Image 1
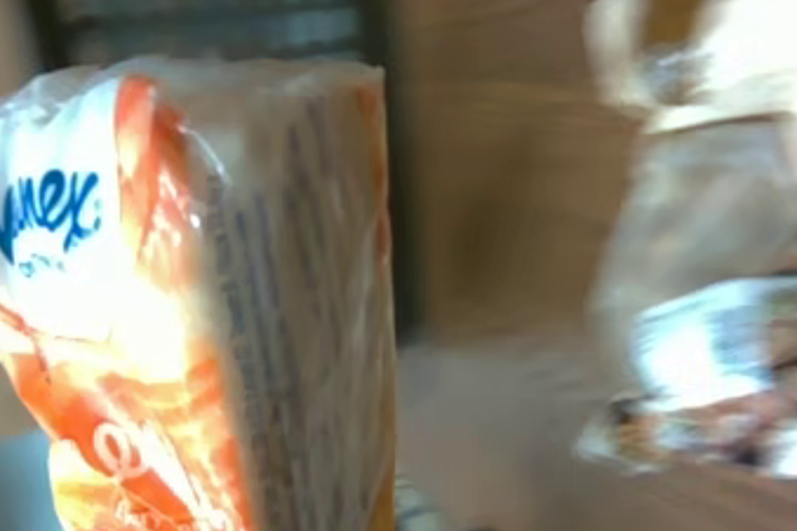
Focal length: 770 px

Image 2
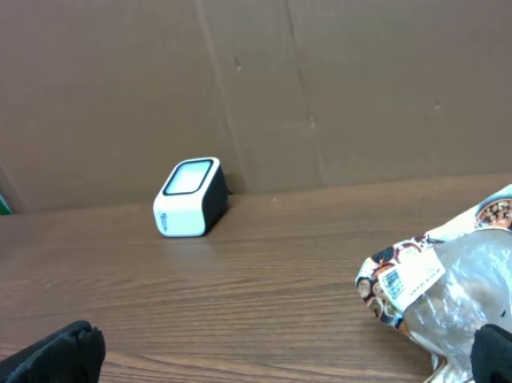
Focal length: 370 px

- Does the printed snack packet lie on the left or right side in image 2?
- Right.
